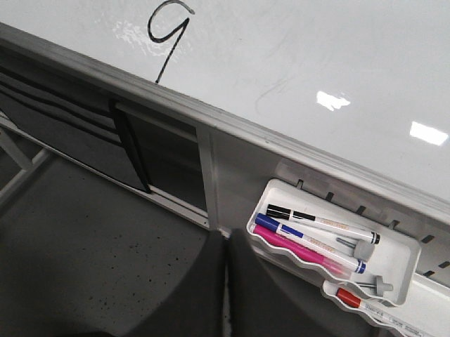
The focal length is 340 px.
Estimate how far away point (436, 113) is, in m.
0.275
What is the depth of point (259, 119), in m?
0.330
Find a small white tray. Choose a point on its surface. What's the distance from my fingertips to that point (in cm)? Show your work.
Where the fingertips would meet: pixel (229, 254), depth ≈ 11.7 cm
Small white tray: pixel (394, 259), depth ≈ 41.7 cm
Forward = object depth − fingertip depth = 41.7 − 11.7 = 30.0 cm
Right of the fingertips ≈ 20.0 cm
Down from the fingertips ≈ 8.6 cm
Distance = √(forward² + right² + down²) = √(30.0² + 20.0² + 8.6²) = 37.1 cm
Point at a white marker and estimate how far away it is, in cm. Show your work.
Position in the image: (274, 210)
Edge pixels: (267, 209), (379, 239)
Size in the image = √((379 − 267)² + (239 − 209)²) = 116 px
True size ≈ 14.0 cm
Depth = focal length × true size / size in the image = 340 × 14.0 / 116 = 41.0 cm
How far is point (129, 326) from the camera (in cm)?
98.4
